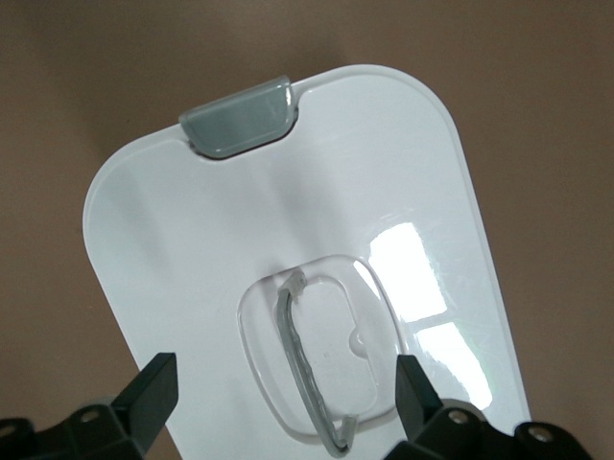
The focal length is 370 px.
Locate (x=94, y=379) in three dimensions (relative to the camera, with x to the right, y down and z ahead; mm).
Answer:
(-232, 156, 396)

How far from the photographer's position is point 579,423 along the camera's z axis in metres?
0.42

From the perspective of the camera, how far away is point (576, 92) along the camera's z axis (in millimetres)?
358

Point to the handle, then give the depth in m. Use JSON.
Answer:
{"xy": [309, 377], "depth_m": 0.240}

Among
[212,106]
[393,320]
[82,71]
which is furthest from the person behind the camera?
[82,71]

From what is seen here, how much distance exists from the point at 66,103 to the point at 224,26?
16.5 centimetres

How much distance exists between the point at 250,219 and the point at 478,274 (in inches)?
5.69

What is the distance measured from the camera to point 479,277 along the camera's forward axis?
0.761 ft

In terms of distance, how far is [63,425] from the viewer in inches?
4.03

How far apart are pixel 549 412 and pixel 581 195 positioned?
24.6cm

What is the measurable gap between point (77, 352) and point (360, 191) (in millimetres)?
358

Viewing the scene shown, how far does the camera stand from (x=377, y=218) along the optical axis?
8.76 inches

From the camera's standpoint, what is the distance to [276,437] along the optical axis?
0.25 meters

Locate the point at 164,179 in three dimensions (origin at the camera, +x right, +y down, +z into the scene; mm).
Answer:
(-83, -31, 212)

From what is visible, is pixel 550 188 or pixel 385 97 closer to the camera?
pixel 385 97

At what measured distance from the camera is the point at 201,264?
0.22 metres

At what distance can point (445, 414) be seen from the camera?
106mm
